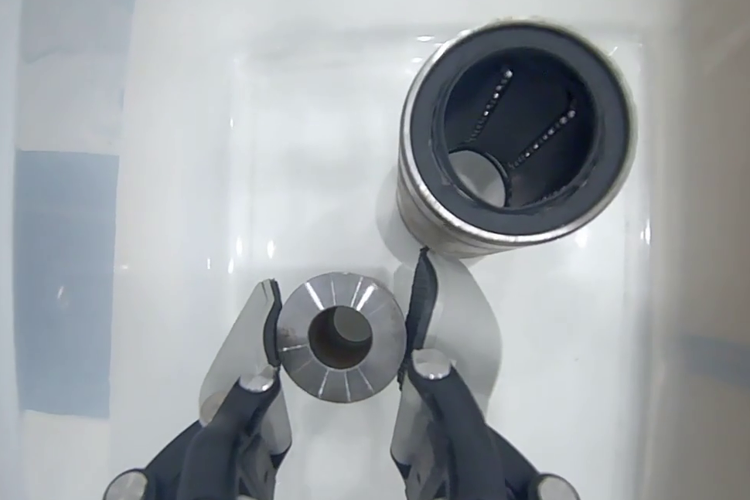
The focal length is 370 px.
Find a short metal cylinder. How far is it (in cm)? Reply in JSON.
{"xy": [518, 180], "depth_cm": 12.7}
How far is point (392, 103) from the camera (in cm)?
14.7
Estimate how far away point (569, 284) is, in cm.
14.3
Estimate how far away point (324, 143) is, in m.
0.151
